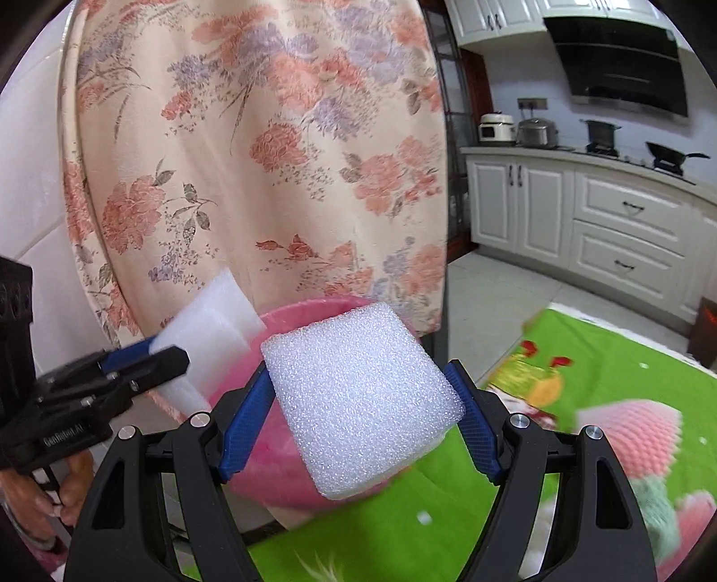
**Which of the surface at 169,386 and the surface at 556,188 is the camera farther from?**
The surface at 556,188.

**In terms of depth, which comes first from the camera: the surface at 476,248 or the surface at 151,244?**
The surface at 151,244.

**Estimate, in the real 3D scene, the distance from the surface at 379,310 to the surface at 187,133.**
Approximately 37.2cm.

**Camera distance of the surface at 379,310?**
Approximately 12.2cm.

